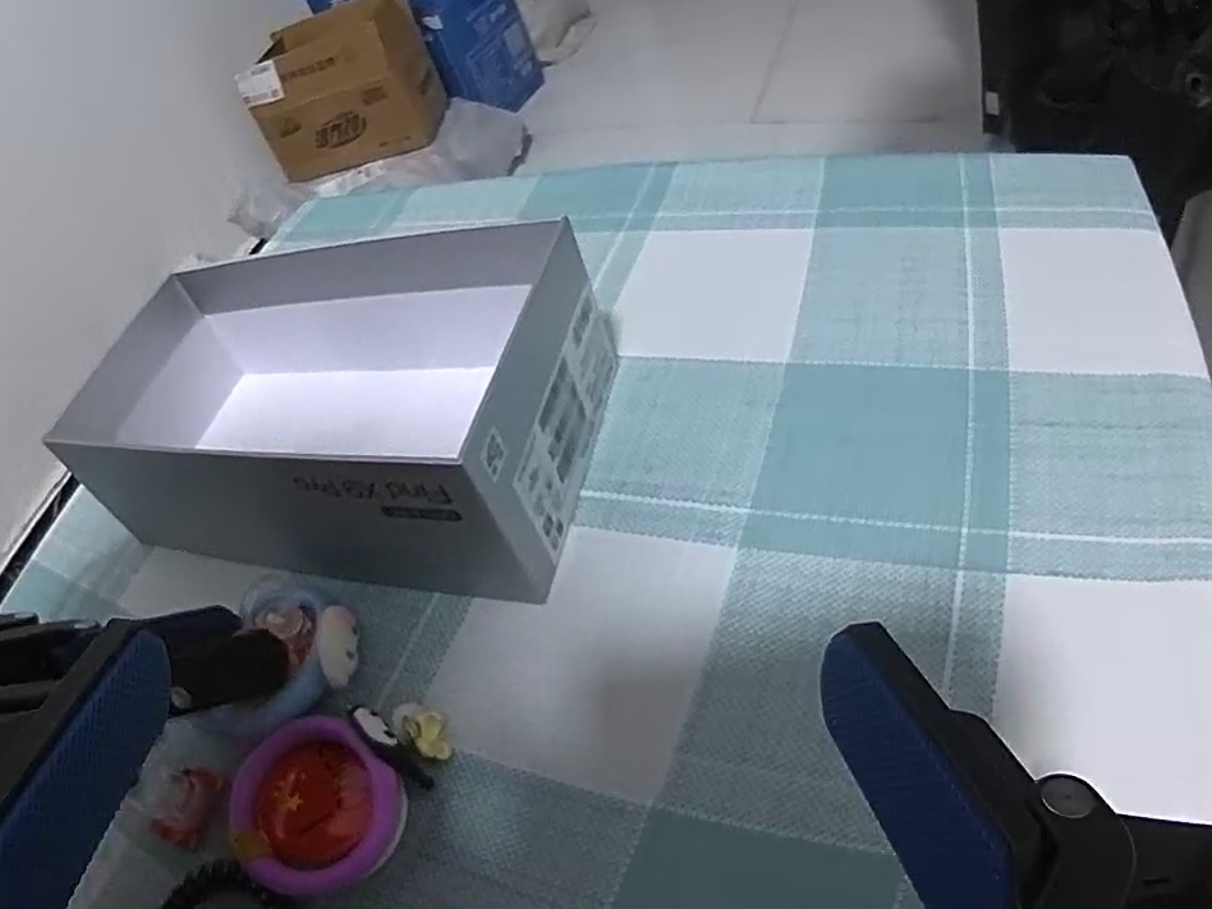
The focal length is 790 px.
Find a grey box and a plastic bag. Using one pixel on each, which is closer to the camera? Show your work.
Grey box: pixel (389, 407), depth ≈ 29.8 cm
Plastic bag: pixel (481, 142), depth ≈ 120.9 cm
Compare the depths: 29.8 < 120.9
Closer to the camera: grey box
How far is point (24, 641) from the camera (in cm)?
19.0
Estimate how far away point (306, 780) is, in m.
0.18
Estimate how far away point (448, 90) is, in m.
1.32
